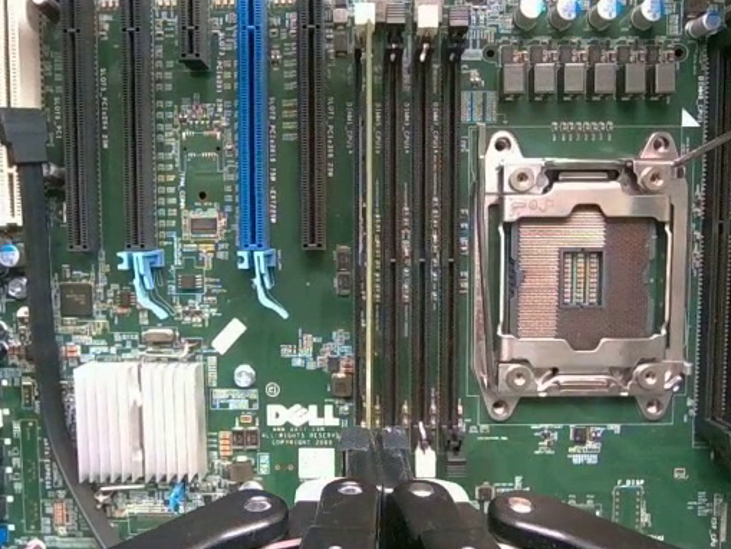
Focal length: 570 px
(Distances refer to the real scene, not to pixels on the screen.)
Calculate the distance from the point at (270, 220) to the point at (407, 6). Best guess: 9.0 cm.
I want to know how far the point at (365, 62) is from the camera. The depth is 18.1 cm.
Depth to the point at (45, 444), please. Its depth is about 20.7 cm.
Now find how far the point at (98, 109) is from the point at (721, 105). Straight line: 22.2 cm.
